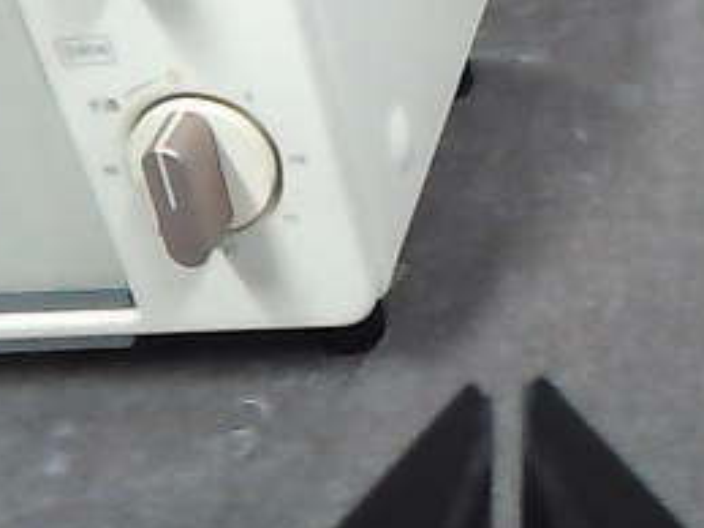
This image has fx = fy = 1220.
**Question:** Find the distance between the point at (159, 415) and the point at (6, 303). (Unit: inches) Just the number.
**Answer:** 2.0

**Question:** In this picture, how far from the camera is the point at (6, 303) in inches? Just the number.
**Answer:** 13.5

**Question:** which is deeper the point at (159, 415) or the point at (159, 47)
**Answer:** point at (159, 415)

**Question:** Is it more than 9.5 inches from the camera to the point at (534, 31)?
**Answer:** yes

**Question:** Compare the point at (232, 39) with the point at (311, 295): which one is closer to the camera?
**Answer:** point at (232, 39)

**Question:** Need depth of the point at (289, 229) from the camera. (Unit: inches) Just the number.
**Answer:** 11.8

